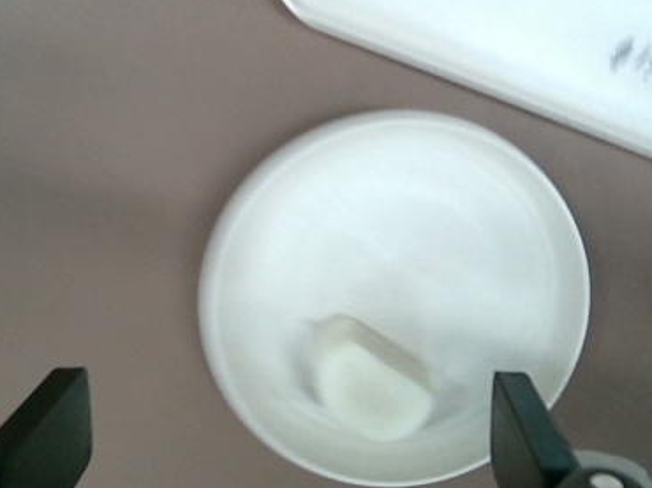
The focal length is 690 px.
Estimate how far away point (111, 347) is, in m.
0.364
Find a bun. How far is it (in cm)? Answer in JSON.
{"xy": [369, 374], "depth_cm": 34.0}
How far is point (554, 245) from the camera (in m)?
0.364
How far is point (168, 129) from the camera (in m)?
0.351
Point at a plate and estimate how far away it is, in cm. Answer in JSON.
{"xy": [467, 199], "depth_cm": 36.1}
